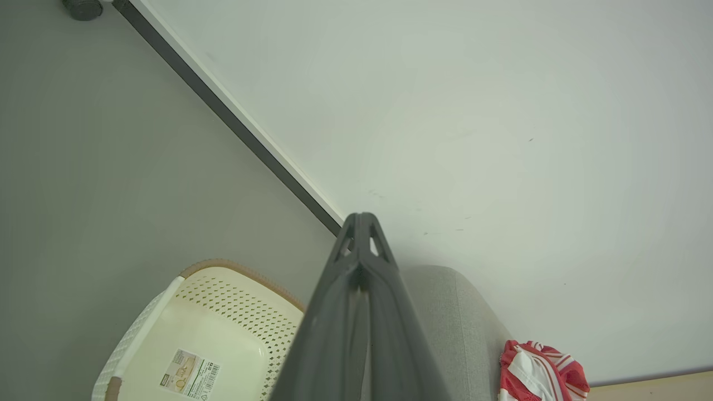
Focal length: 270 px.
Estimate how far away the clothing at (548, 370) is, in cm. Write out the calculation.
Actual span ≈ 15.6 cm
Opposite edges: (500, 370), (583, 370)
Span in pixels = 583 − 500 = 83 px
Depth = focal length × actual span / span in pixels = 270 × 15.6 / 83 = 50.7 cm
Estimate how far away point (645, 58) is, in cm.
44.6
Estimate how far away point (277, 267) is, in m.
0.642
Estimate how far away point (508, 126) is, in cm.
56.7
